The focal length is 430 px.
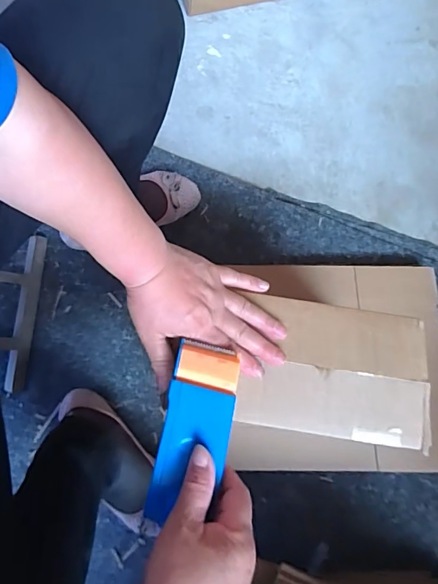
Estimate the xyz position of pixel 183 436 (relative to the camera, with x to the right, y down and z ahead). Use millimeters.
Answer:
(-35, 118, 405)

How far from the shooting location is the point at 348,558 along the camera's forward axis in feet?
2.405

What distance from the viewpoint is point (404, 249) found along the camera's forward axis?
30.77 inches

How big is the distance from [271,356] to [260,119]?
503mm

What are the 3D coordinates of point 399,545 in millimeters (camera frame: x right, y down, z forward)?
(248, 345, 742)

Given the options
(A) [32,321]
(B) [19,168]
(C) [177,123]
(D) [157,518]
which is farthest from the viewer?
(C) [177,123]

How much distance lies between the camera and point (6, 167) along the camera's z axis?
0.903 ft

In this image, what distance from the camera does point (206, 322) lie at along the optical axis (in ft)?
1.439

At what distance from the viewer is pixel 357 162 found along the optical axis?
787mm

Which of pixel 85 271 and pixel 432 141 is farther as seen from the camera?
pixel 432 141

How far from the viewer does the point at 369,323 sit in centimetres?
48.6

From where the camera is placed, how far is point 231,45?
2.524 ft

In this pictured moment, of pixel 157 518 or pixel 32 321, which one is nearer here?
pixel 157 518

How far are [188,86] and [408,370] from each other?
59.2 centimetres

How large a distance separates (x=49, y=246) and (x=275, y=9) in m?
0.632

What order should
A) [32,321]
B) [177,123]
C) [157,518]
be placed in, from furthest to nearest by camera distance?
[177,123]
[32,321]
[157,518]

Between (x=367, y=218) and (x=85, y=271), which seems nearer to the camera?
(x=85, y=271)

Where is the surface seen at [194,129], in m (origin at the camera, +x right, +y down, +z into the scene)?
(-0.048, -0.308, 0.767)

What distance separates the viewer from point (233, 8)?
30.23 inches

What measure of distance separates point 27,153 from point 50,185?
32 millimetres

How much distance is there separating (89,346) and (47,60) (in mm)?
484

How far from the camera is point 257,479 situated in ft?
2.327

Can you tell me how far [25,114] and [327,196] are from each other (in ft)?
2.032
